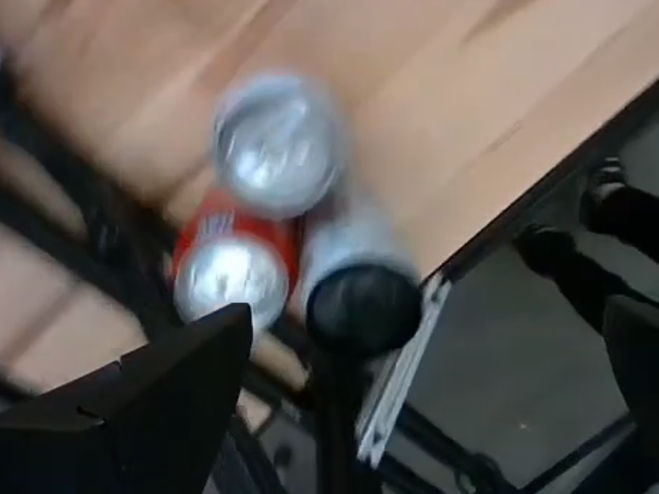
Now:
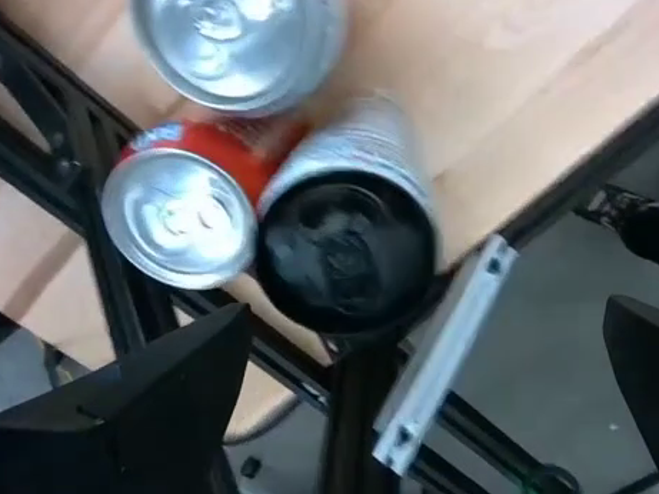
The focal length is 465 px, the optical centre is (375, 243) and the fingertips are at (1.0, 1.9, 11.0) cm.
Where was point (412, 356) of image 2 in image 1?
[376, 377]
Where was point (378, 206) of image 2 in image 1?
[389, 283]
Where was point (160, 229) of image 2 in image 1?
[216, 296]
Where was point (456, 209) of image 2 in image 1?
[410, 252]
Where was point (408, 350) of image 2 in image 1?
[370, 370]
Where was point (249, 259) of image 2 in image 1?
[280, 311]
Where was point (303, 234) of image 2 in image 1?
[338, 301]
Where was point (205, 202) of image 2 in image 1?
[251, 275]
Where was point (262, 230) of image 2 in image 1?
[311, 299]
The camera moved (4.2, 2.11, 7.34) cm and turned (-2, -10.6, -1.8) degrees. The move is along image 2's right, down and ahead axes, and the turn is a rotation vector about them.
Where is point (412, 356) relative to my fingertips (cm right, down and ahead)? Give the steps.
Same point in image 1: (376, 377)
Lens distortion: small
Corrected for the turn = (376, 377) rotated by (2, 10.6, 1.8) degrees = (459, 363)
Shift in x = 459 − 412 = 47 px
Pixels from centre = 459 − 375 = 84 px
Depth = (focal length × move right − pixels from centre × move ahead) / shift = (465 × 4.2 − 84 × 7.34) / 47 = (1953 − 616.56) / 47 = 1336.44 / 47 = 28.4 cm
Right of the camera = (x − centre x) × depth / focal length = (412 − 375) × 28.4 / 465 = 2.3 cm
Down from the camera = (y − centre y) × depth / focal length = (356 − 243) × 28.4 / 465 = 6.9 cm
Offset = (right, down, depth) − fingertips = (2.3, 6.9, 28.4) − (1.0, 1.9, 11.0) = (1.3, 5.0, 17.4) cm
Between the fingers? no
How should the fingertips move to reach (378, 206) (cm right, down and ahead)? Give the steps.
Same point in image 1: (389, 283)
Lens distortion: small
Corrected for the turn = (389, 283) rotated by (2, 10.6, 1.8) degrees = (475, 269)
Shift in x = 475 − 378 = 97 px
Pixels from centre = 475 − 375 = 100 px
Depth = (focal length × move right − pixels from centre × move ahead) / shift = (465 × 4.2 − 100 × 7.34) / 97 = (1953 − 734) / 97 = 1219 / 97 = 12.6 cm
Right of the camera = (x − centre x) × depth / focal length = (378 − 375) × 12.6 / 465 = 0.1 cm
Down from the camera = (y − centre y) × depth / focal length = (206 − 243) × 12.6 / 465 = -1.0 cm
Offset = (right, down, depth) − fingertips = (0.1, -1.0, 12.6) − (1.0, 1.9, 11.0) = (-0.9, -2.9, 1.6) cm
Between the fingers? no
